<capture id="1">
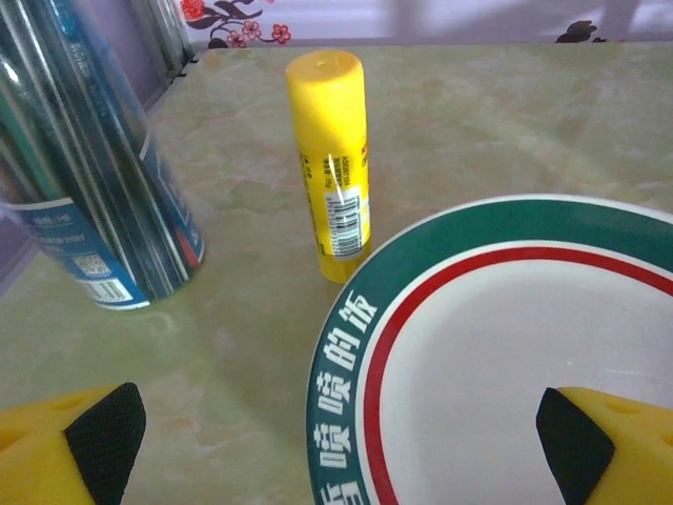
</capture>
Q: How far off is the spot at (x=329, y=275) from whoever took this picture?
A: 20.2 cm
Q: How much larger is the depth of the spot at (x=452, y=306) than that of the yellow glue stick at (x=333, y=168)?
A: 3.0 cm
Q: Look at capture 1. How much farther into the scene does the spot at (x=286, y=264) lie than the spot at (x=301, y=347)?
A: 3.2 cm
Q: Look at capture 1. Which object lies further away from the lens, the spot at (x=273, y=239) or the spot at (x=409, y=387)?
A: the spot at (x=273, y=239)
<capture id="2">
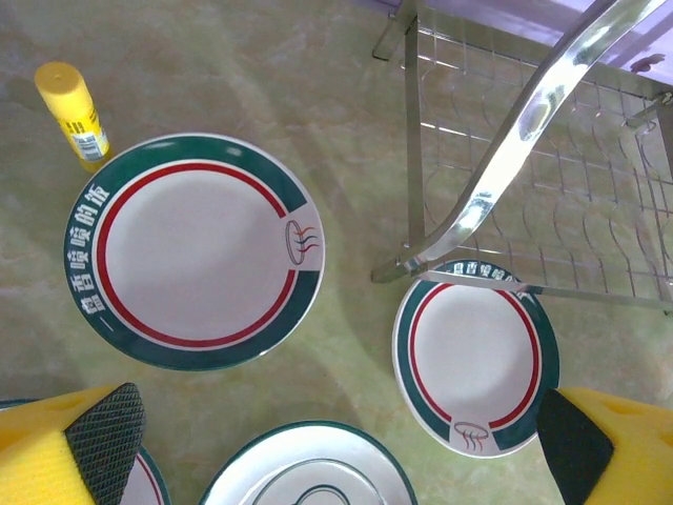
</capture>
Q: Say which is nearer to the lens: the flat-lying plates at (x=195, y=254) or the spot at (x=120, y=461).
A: the spot at (x=120, y=461)
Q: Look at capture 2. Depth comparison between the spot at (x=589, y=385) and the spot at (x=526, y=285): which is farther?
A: the spot at (x=589, y=385)
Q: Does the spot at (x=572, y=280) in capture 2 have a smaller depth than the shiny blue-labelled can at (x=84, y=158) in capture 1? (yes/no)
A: no
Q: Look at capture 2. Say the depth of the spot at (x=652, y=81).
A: 51.1 cm
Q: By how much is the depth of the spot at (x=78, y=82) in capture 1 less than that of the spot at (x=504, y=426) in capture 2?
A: 24.2 cm
